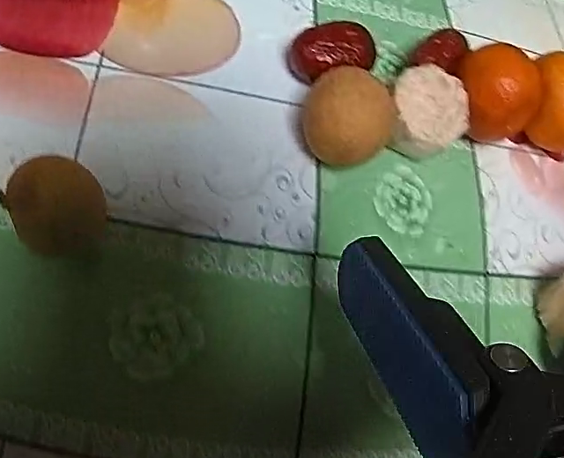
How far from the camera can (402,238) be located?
0.160 meters

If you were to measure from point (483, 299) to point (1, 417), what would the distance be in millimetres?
136

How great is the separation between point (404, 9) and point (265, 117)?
8.1 centimetres

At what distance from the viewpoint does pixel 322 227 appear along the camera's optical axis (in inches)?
6.03

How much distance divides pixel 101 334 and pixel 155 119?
0.205 ft

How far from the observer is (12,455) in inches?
4.25

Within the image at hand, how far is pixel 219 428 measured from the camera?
126 mm

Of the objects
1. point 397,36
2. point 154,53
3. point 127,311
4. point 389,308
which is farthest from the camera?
point 397,36

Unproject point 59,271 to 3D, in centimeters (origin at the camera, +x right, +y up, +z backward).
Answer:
(-5.4, -1.2, -12.7)

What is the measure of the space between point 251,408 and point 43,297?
5.8 centimetres

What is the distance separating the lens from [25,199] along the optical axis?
11.2cm

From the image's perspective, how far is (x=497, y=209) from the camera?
0.174 metres

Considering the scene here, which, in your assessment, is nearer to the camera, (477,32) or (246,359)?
(246,359)

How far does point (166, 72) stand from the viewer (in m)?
0.155

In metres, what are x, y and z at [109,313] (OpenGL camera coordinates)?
(-0.040, -0.022, -0.127)

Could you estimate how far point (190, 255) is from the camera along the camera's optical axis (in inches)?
5.46

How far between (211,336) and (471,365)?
0.069 m

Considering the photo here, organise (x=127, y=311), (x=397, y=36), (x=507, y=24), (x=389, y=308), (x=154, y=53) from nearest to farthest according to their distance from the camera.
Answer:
(x=389, y=308)
(x=127, y=311)
(x=154, y=53)
(x=397, y=36)
(x=507, y=24)

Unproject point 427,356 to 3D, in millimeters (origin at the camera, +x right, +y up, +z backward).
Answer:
(26, -22, -89)

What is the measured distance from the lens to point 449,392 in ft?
0.270

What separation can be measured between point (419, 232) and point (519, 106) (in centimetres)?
5.1

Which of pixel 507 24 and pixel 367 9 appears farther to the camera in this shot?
pixel 507 24

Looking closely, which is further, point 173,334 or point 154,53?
point 154,53
